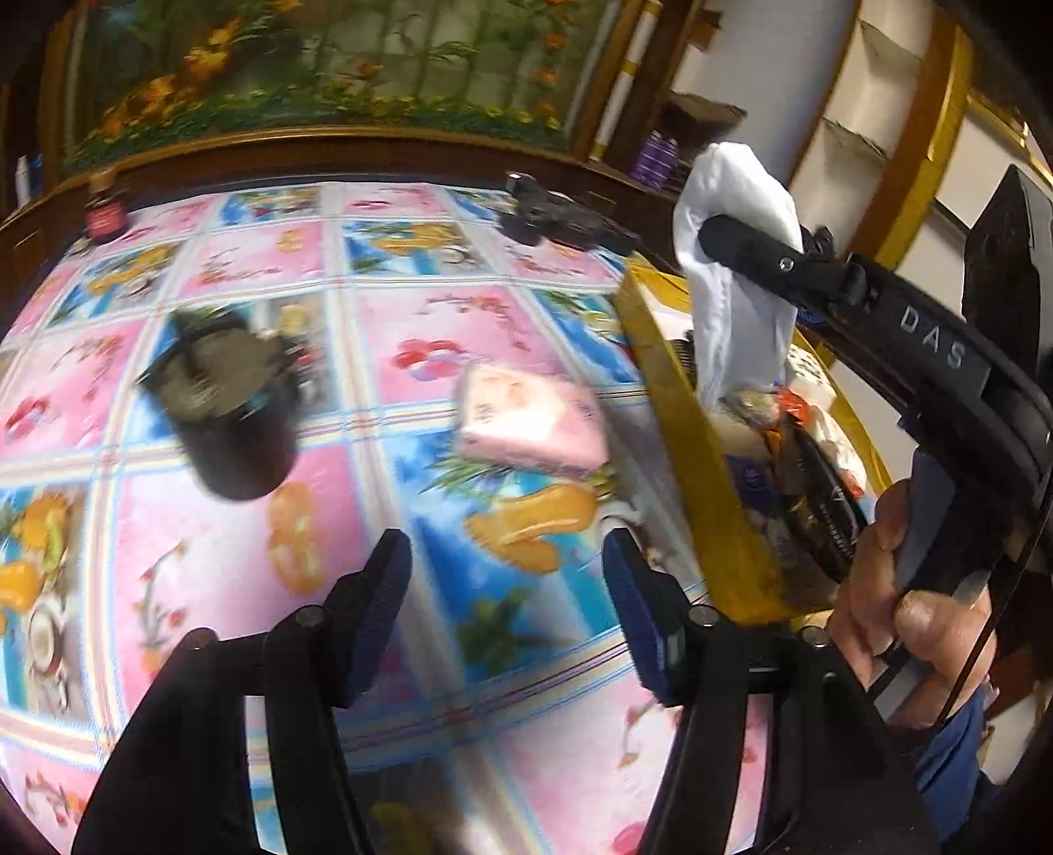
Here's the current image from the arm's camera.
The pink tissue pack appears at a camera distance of 188mm.
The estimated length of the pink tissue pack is 73mm.
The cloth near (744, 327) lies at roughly 126mm from the camera.
